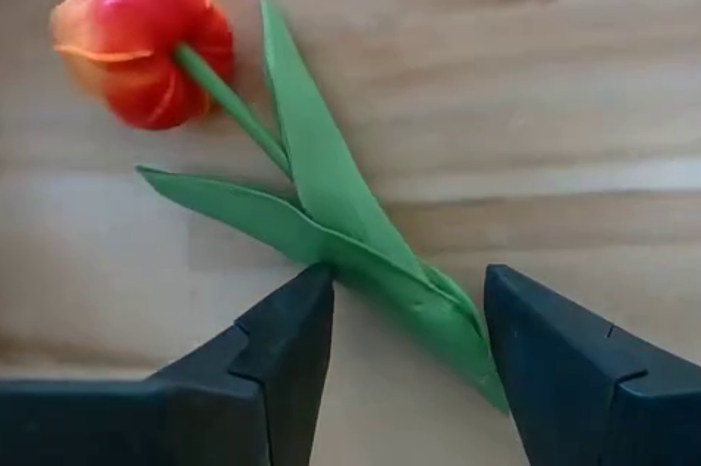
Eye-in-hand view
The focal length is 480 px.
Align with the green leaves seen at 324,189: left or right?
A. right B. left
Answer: B
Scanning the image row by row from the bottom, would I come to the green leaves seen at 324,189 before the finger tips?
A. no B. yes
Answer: A
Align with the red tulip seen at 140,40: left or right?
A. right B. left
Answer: B
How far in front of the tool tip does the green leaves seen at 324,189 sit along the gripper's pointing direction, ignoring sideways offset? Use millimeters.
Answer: 7mm
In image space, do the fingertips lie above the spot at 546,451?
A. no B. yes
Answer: B
